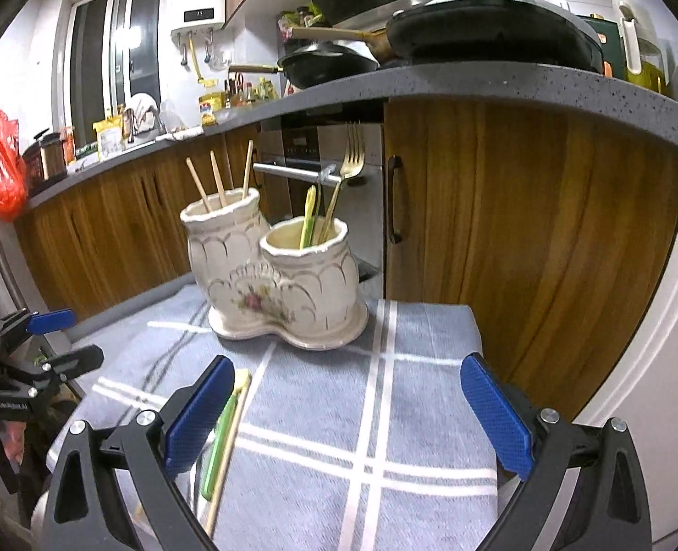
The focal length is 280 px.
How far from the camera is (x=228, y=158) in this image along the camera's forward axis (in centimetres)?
121.5

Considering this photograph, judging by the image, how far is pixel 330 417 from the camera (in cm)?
21.9

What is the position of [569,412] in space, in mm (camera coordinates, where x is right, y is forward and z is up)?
(340, 274, -202)

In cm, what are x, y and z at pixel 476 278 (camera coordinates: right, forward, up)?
(20.1, 37.7, -0.4)

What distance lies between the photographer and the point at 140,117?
3.579ft

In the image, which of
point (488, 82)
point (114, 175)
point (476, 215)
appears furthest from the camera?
point (114, 175)

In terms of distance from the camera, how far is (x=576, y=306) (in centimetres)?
24.7

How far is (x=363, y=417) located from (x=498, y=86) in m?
0.354

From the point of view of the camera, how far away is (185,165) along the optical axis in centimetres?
111.6

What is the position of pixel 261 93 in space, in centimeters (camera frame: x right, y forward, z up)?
(-45.4, 134.7, 105.8)

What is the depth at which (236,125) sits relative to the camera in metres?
0.898

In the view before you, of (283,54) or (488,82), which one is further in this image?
(283,54)

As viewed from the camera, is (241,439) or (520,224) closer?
(241,439)

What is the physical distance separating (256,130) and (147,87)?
1281mm

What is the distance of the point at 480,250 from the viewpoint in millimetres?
355

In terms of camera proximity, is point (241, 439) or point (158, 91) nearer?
point (241, 439)

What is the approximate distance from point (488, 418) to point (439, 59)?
0.380m

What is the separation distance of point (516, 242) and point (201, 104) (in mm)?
1755

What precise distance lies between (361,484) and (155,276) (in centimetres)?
142.8

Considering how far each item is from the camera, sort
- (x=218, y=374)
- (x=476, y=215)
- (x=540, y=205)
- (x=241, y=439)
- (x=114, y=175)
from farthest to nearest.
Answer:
(x=114, y=175)
(x=476, y=215)
(x=540, y=205)
(x=241, y=439)
(x=218, y=374)

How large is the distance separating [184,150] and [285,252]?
4.029 ft

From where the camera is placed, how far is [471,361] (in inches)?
3.93

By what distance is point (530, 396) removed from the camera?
338 millimetres
